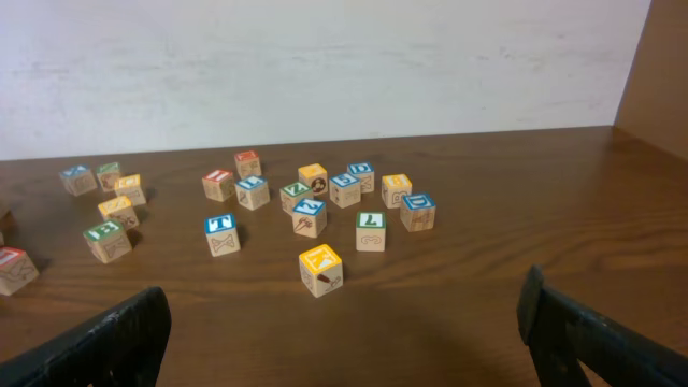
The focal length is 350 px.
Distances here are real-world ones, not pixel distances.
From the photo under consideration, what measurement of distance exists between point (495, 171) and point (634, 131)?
1.074 feet

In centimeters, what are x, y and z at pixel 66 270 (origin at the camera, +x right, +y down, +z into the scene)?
(-28.5, 8.1, 35.9)

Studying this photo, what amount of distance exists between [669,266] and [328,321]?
333mm

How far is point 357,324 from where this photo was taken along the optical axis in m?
0.290

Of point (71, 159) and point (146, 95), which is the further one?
point (71, 159)

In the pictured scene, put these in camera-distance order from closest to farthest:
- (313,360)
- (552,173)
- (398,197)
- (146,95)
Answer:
(313,360), (398,197), (552,173), (146,95)

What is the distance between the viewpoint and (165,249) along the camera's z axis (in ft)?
1.244

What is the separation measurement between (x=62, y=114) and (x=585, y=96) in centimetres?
90.2

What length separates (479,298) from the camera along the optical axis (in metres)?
0.308

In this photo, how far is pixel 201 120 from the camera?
58.6cm

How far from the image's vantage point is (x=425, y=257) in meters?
0.355

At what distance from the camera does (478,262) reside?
0.347m

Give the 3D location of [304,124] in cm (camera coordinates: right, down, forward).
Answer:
(-6.3, -11.8, 60.6)

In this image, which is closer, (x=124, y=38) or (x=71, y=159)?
(x=124, y=38)

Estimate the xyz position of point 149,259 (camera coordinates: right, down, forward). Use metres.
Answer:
(-0.202, 0.071, 0.366)

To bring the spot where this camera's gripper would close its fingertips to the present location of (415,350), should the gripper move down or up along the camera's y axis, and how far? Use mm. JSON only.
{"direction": "down", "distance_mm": 87}

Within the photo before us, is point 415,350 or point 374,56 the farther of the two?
point 374,56

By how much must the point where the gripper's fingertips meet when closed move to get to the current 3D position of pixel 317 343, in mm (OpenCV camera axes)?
(-18, 85, 180)

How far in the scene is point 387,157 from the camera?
0.556 metres

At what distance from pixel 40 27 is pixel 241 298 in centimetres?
51.5

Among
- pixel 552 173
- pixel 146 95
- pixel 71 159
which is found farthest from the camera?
pixel 71 159

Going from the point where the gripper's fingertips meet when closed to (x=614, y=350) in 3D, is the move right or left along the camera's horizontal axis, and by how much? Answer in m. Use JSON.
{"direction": "right", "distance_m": 0.052}

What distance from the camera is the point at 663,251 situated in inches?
13.87

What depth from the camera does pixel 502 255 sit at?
35.5 centimetres

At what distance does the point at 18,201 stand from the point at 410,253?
0.536 metres

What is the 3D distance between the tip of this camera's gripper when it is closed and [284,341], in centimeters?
20.7

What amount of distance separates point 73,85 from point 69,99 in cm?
2.6
